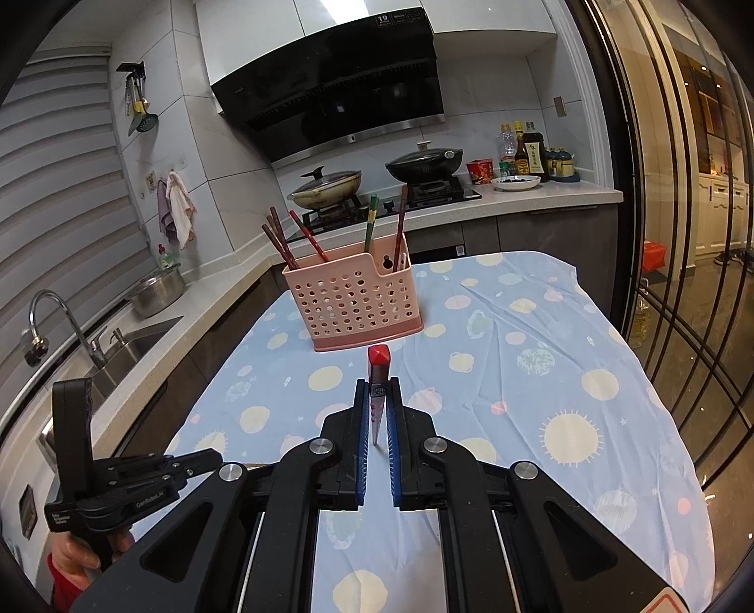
The green chopstick seen at x=370, y=220 and the range hood seen at x=352, y=81 differ in depth, and the closer of them is the green chopstick.
From the lens, the red chopstick seen at x=307, y=233 is about 0.44 metres away.
The direct distance between the pink perforated utensil holder seen at x=352, y=301 and the range hood seen at x=352, y=81 works out to 1.02 metres.
